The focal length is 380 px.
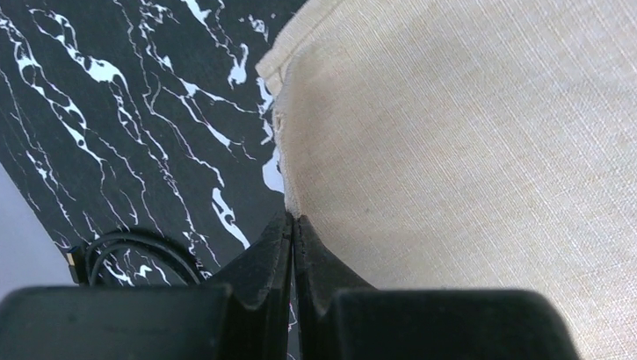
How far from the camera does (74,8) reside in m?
0.22

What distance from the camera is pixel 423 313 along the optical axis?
0.03m

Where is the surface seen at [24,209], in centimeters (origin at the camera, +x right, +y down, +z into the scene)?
(-26.5, 2.7, 32.5)

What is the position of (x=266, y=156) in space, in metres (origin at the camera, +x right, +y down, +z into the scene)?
(-0.028, -0.013, 0.204)

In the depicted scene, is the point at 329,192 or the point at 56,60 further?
the point at 56,60

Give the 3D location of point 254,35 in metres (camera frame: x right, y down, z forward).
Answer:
(-0.031, -0.070, 0.181)

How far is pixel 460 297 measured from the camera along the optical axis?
0.03 meters

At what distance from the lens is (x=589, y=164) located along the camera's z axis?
14.8 cm

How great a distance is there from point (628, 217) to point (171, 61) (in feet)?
0.73

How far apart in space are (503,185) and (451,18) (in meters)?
0.07

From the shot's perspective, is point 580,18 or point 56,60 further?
point 56,60

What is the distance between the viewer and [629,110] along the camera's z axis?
0.14 meters

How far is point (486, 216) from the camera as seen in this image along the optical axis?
0.17 m

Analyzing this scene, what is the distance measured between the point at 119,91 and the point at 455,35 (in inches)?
7.68

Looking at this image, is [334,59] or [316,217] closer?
[334,59]

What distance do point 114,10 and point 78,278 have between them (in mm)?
221

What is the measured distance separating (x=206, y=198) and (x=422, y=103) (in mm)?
140

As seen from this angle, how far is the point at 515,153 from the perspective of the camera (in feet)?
0.51

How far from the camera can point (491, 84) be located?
5.88 inches

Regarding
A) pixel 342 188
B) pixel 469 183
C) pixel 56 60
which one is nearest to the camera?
pixel 469 183

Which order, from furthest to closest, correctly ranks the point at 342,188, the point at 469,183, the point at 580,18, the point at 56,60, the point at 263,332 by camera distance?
the point at 56,60
the point at 342,188
the point at 469,183
the point at 580,18
the point at 263,332

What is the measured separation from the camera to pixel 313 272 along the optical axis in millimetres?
87

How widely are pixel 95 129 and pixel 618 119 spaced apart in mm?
283
